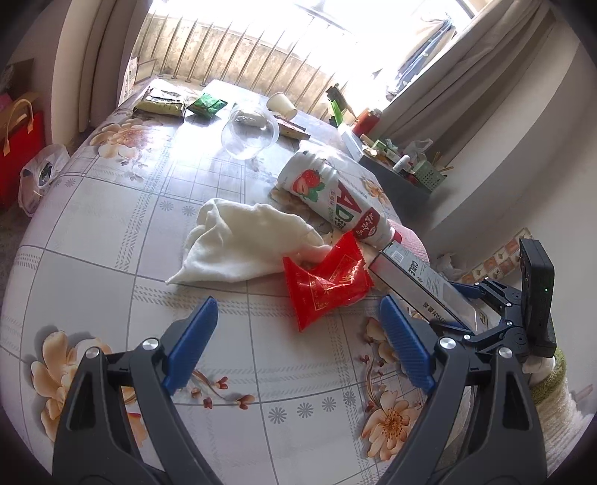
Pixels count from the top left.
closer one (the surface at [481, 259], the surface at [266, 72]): surface at [481, 259]
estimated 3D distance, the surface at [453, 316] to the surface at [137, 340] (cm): 28.5
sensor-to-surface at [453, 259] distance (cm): 154.6
